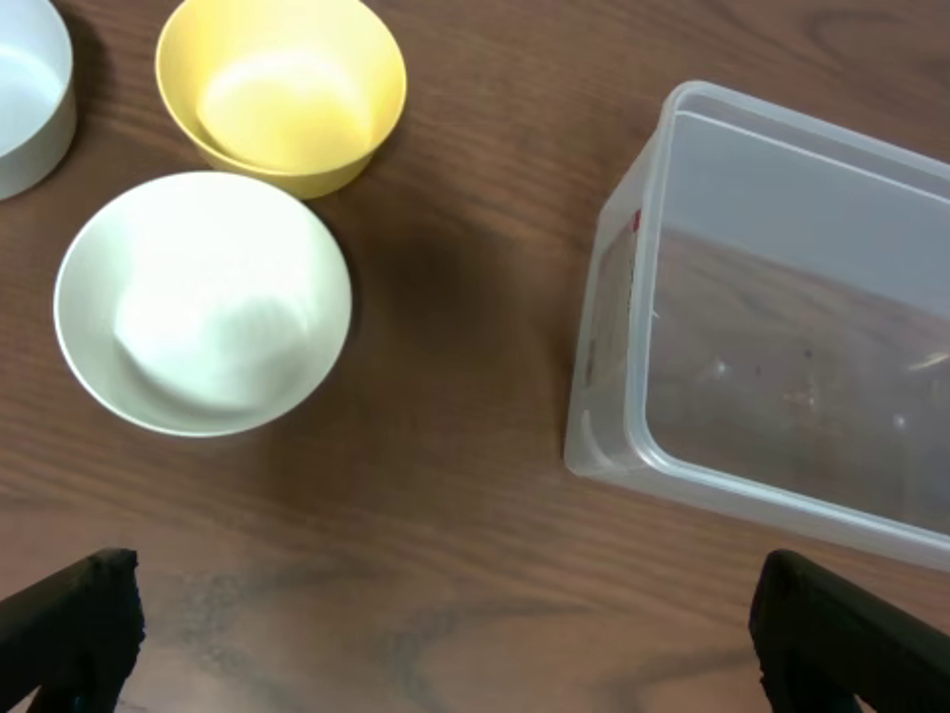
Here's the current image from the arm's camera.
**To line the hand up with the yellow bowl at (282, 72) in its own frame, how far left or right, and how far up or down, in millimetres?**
88 millimetres to the left / 58 millimetres up

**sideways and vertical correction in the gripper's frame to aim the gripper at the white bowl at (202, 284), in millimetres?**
114 millimetres to the left / 33 millimetres down

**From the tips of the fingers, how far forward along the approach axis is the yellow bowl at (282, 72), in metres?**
Roughly 0.323 metres

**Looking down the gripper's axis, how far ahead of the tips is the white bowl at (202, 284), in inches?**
Roughly 8.9 inches

